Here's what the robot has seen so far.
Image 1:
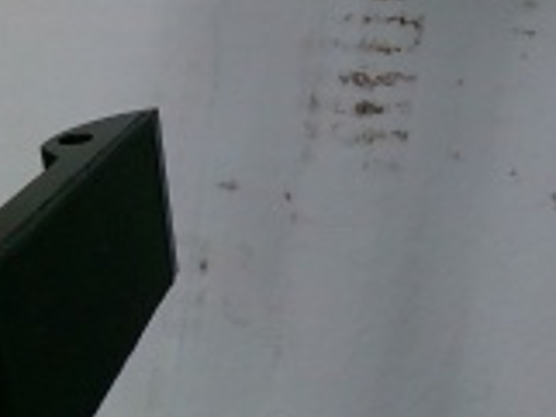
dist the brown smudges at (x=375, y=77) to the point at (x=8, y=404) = 21.6 cm
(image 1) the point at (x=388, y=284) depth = 27.5 cm
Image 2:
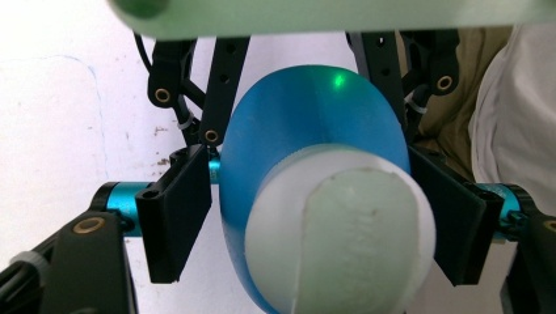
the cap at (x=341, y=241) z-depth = 5.7 cm
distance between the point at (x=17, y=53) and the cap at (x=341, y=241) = 37.8 cm
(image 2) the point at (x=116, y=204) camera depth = 7.9 cm
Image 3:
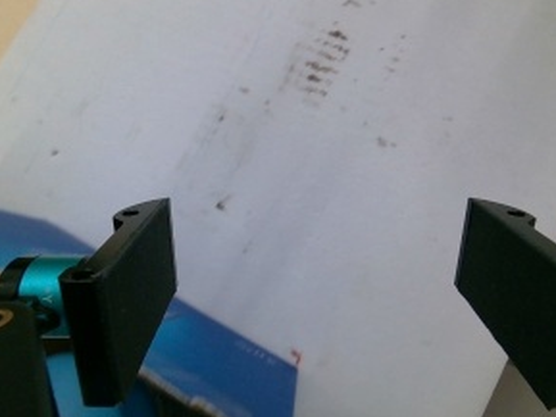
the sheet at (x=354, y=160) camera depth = 34.0 cm
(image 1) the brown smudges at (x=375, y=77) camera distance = 27.3 cm
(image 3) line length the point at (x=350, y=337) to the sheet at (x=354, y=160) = 14.0 cm
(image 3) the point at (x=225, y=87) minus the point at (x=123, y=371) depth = 28.0 cm
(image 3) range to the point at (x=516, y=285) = 8.7 cm
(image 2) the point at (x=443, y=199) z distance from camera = 7.5 cm
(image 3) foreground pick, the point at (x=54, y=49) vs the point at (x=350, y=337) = the point at (x=350, y=337)
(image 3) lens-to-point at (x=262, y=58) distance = 36.0 cm
